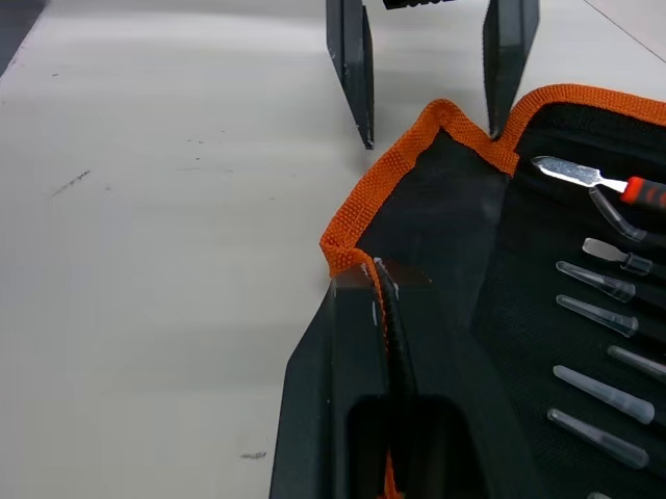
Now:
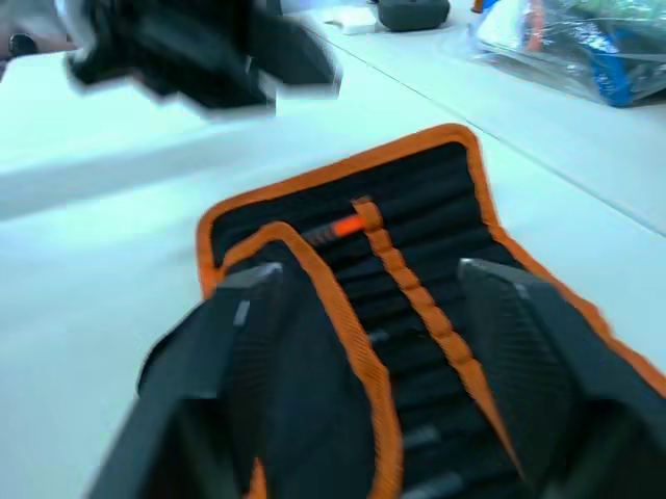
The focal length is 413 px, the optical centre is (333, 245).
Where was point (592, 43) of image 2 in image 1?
out of view
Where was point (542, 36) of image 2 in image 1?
out of view
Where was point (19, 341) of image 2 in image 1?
[116, 127]
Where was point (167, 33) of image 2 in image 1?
out of view
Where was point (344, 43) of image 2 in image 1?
out of view
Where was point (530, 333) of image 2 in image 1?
on the gripper
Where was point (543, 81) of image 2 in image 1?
out of view
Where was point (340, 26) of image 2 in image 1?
out of view
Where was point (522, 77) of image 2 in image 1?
out of view
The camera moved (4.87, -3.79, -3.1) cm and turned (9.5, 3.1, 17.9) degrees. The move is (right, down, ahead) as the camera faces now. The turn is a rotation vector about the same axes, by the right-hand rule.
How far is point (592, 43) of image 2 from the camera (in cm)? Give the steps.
In image 1: out of view, so can't triangulate
Estimated depth ≈ 37.4 cm
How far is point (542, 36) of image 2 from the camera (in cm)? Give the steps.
In image 1: out of view, so can't triangulate
Estimated depth ≈ 40.1 cm
